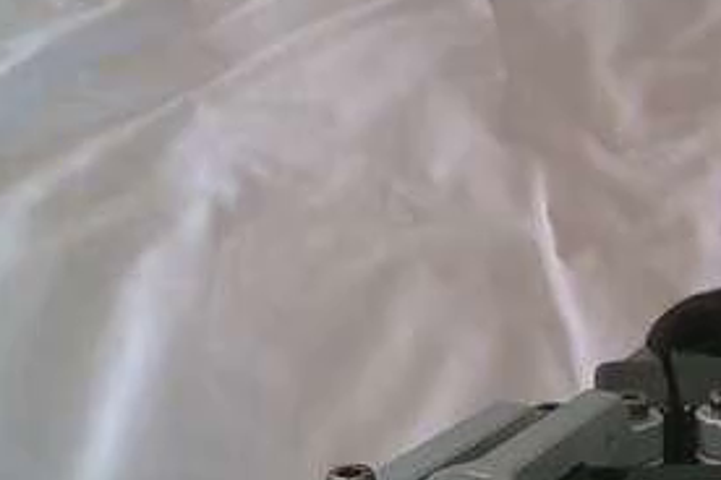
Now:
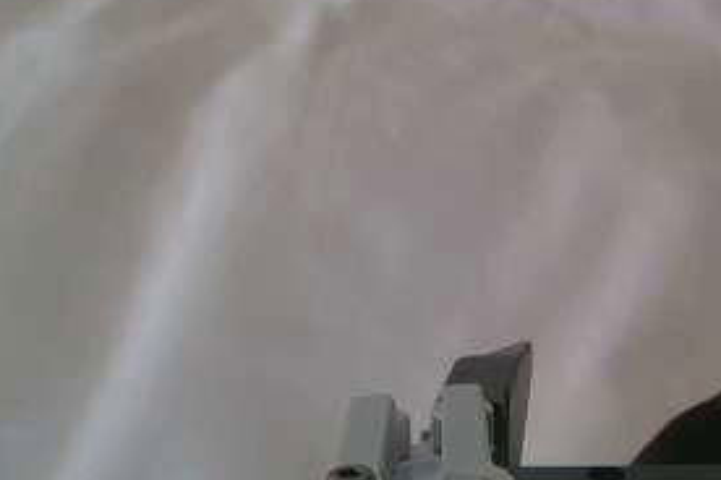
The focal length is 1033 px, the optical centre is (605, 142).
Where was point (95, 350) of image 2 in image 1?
[65, 462]
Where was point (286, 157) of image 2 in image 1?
[194, 318]
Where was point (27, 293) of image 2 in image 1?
[10, 423]
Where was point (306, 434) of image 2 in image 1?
out of view
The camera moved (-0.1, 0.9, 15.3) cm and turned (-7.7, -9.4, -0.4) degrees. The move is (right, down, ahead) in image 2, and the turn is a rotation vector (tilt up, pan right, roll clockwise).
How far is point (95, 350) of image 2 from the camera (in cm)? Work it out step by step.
Same point in image 1: (65, 462)
Lens distortion: small
Without the rotation = (65, 462) rotated by (7.7, 9.4, 0.4) degrees = (276, 296)
Shift in x = 276 − 95 = 181 px
Pixels from centre = 276 − 605 = -329 px
Depth = (focal length × move right − pixels from centre × move ahead) / shift = (1033 × (-0.1) − (-329) × 15.3) / 181 = (-103.3 − (-5033.7)) / 181 = 4930.4 / 181 = 27.2 cm
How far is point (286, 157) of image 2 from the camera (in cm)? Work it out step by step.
Same point in image 1: (194, 318)
Lens distortion: small
Without the rotation = (194, 318) rotated by (7.7, 9.4, 0.4) degrees = (383, 170)
Shift in x = 383 − 286 = 97 px
Pixels from centre = 383 − 605 = -222 px
Depth = (focal length × move right − pixels from centre × move ahead) / shift = (1033 × (-0.1) − (-222) × 15.3) / 97 = (-103.3 − (-3396.6)) / 97 = 3293.3 / 97 = 34.0 cm
